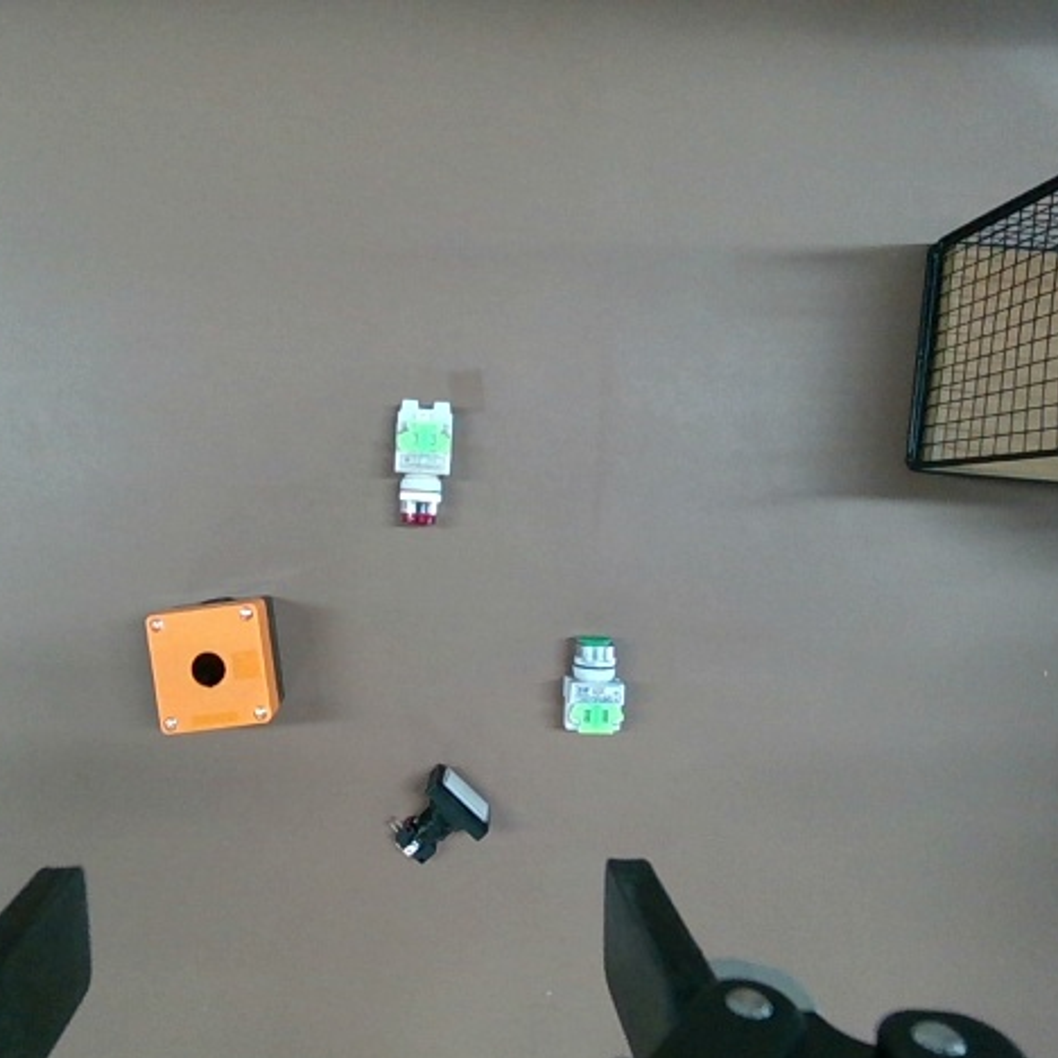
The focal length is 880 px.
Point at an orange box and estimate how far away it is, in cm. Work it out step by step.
Pixel: (211, 649)
Opposite edges: (151, 673), (277, 658)
Size in the image = √((277 - 151)² + (673 - 658)²) = 127 px
Actual size ≈ 8.0 cm
Depth = focal length · actual size / size in the image = 880 · 8.0 / 127 = 55.4 cm
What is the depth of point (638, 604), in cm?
61.2
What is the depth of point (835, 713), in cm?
61.4
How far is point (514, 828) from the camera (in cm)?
61.9
